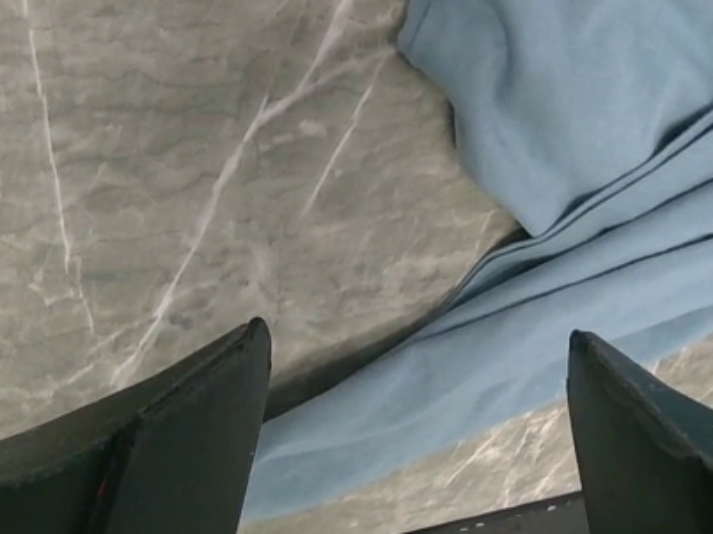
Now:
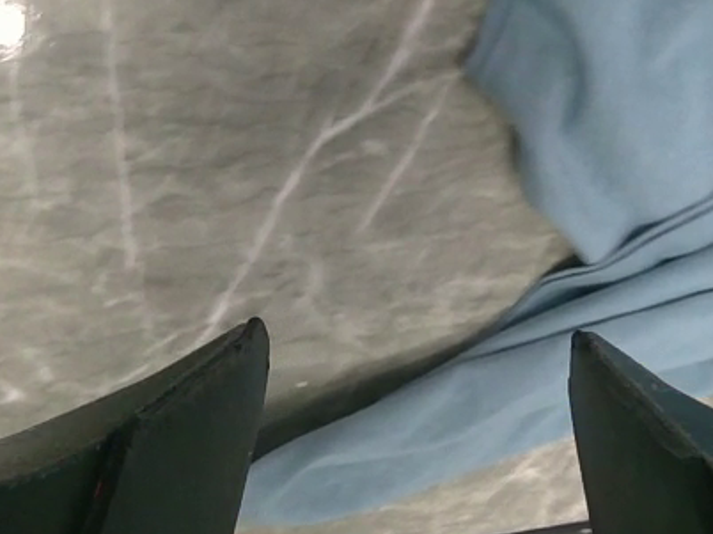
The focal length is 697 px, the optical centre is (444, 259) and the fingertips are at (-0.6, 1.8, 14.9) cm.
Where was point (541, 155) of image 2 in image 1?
[478, 128]
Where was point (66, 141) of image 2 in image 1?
out of view
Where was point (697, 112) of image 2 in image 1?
[626, 79]
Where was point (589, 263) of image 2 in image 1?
[533, 235]
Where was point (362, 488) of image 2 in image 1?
[323, 477]
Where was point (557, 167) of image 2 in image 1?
[494, 140]
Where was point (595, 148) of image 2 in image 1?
[530, 119]
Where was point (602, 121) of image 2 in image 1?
[534, 92]
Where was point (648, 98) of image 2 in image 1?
[577, 67]
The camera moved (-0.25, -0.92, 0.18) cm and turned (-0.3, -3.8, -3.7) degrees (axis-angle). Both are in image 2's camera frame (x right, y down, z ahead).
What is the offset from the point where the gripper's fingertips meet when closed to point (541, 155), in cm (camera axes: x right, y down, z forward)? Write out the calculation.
Match in image 1: (478, 128)
Lens distortion: small
Corrected for the turn = (478, 128) rotated by (0.3, 3.8, 3.7) degrees = (533, 127)
Parallax in y = 127 − 155 = -28 px
Pixels from centre = 127 − 259 = -132 px
Depth = (focal length × move down − pixels from centre × move ahead) ÷ parallax = (697 × (-0.92) − (-132) × 0.18) ÷ (-28) = (-641.24 − (-23.76)) ÷ (-28) = -617.48 ÷ (-28) = 22.1 cm
Right of the camera = (x − centre x) × depth ÷ focal length = (541 − 444) × 22.1 ÷ 697 = 3.1 cm
Down from the camera = (y − centre y) × depth ÷ focal length = (155 − 259) × 22.1 ÷ 697 = -3.3 cm
From the fingertips = (right, down, depth) − fingertips = (3.1, -3.3, 22.1) − (-0.6, 1.8, 14.9) = (3.7, -5.1, 7.2) cm
Between the fingers? no
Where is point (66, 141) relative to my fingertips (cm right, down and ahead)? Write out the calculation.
Match in image 1: out of view, so can't triangulate
Estimated depth ≈ 18.3 cm
Right of the camera = (x − centre x) × depth ÷ focal length = (66 − 444) × 18.3 ÷ 697 = -9.9 cm
Down from the camera = (y − centre y) × depth ÷ focal length = (141 − 259) × 18.3 ÷ 697 = -3.1 cm
From the fingertips = (right, down, depth) − fingertips = (-9.9, -3.1, 18.3) − (-0.6, 1.8, 14.9) = (-9.3, -4.9, 3.4) cm
Between the fingers? no
